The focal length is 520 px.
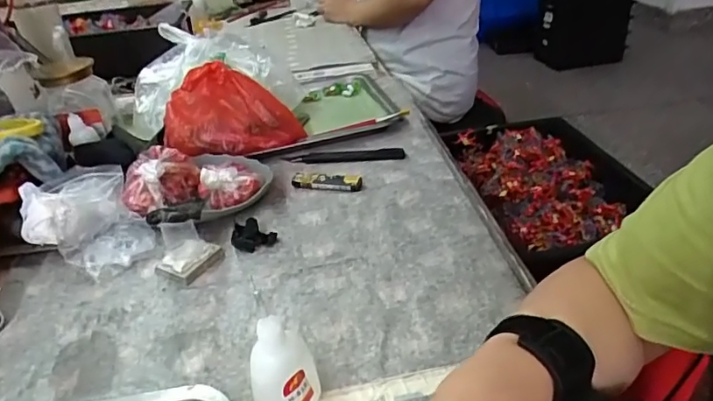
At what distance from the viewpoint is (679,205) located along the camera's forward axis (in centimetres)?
28.2

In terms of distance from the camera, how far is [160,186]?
53.1 cm

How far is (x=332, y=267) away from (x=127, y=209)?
0.727 feet

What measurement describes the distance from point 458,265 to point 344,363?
0.136m

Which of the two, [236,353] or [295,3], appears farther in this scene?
[295,3]

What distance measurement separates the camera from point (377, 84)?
80.5cm

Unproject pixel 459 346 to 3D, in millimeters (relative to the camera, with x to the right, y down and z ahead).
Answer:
(75, 106, 376)

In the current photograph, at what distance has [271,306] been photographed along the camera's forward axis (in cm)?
43.7

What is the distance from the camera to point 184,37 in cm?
76.8

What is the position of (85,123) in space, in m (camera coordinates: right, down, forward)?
(-0.334, -0.094, 0.638)

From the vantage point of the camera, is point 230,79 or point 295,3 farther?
point 295,3

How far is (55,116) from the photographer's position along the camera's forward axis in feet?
2.095

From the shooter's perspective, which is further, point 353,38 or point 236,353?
point 353,38

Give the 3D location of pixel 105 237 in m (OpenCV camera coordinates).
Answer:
(-0.245, 0.036, 0.505)

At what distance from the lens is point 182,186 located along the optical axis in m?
0.556

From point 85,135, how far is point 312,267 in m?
0.366

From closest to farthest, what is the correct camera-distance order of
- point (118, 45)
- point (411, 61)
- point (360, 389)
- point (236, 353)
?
point (360, 389) < point (236, 353) < point (118, 45) < point (411, 61)

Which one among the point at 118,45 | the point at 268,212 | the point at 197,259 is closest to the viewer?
the point at 197,259

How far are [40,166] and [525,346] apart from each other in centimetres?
50.9

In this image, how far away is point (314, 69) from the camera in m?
0.916

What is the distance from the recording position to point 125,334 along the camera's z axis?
0.423m

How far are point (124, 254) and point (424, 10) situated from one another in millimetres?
823

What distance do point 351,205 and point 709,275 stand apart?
1.117 ft
